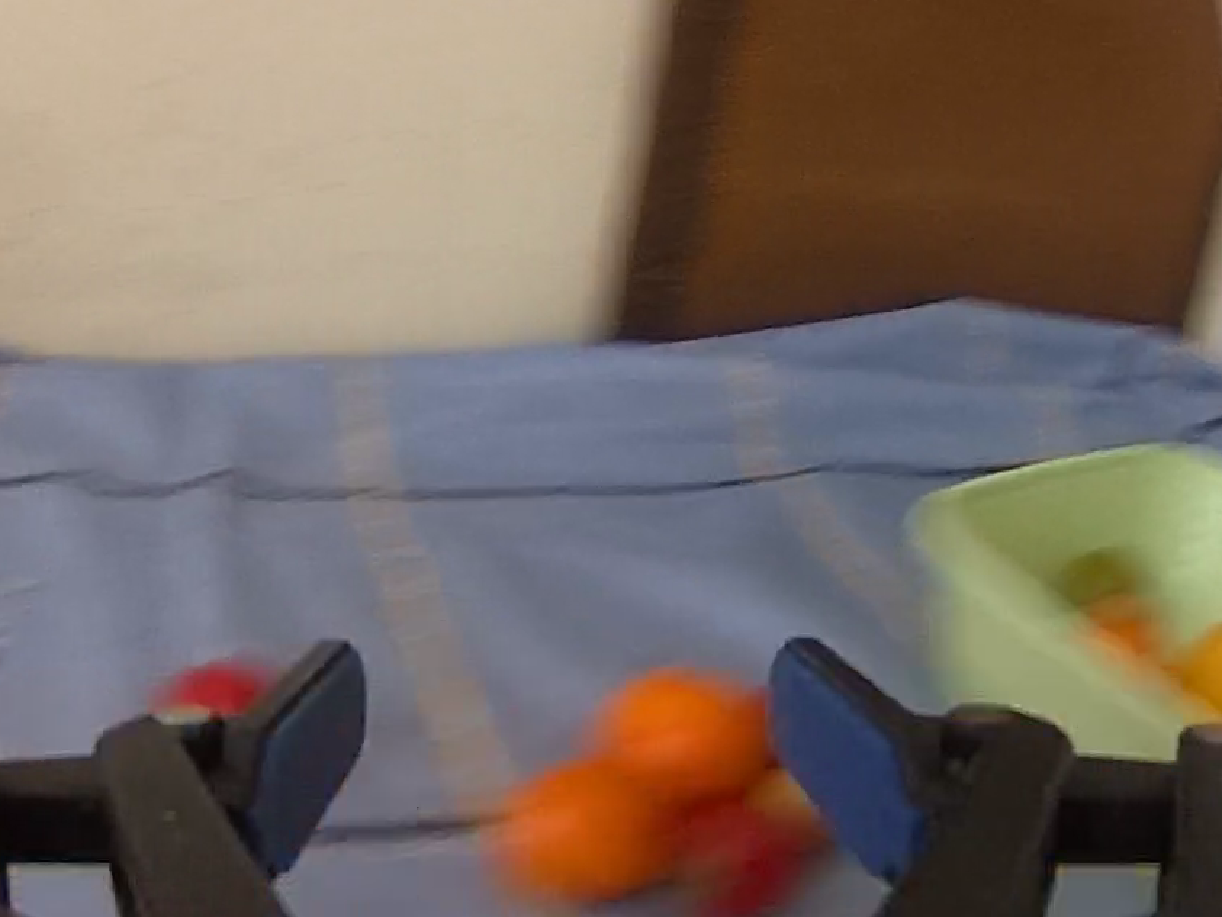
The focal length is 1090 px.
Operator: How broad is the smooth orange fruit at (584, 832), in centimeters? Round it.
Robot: 4 centimeters
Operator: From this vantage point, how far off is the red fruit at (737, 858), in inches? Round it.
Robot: 8 inches
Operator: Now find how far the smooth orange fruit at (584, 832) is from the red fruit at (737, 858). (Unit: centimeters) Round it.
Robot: 3 centimeters
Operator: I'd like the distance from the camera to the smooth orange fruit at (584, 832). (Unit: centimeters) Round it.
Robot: 21 centimeters
